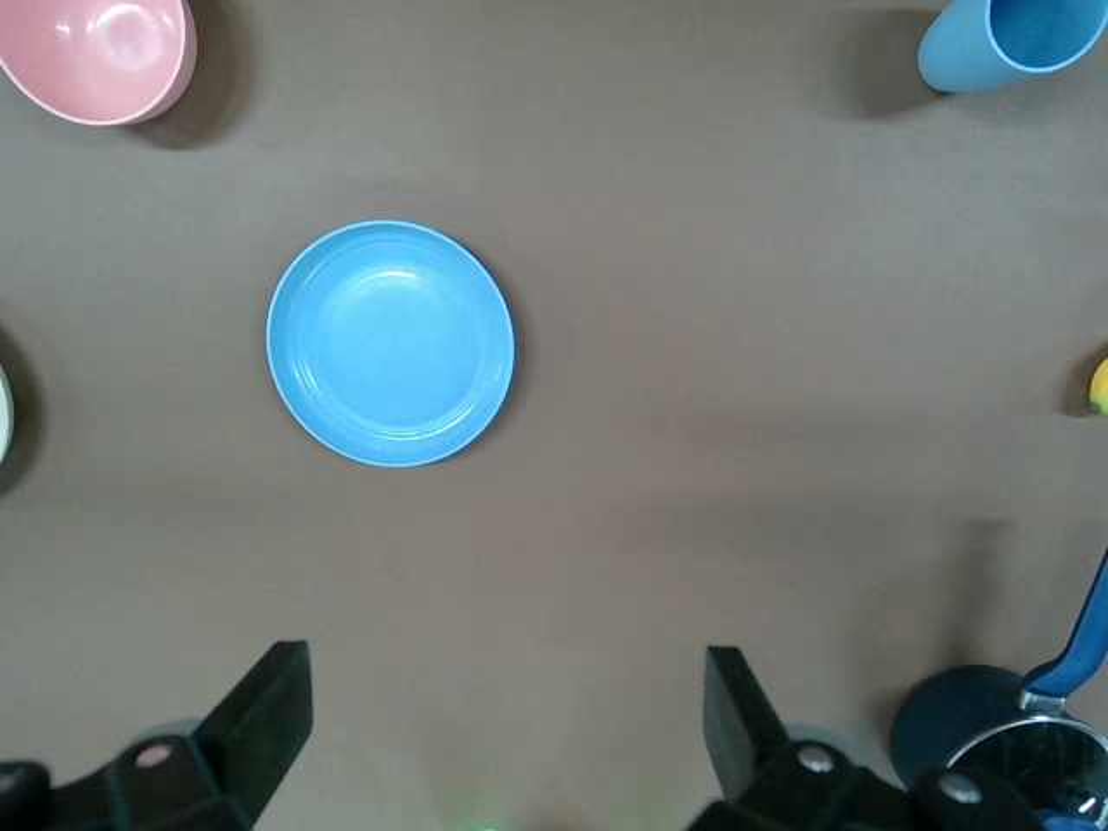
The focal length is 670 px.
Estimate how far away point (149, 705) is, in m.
0.629
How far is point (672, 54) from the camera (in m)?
0.508
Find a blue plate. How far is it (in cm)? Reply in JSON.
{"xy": [390, 343], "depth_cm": 55.0}
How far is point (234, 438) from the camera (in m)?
0.573
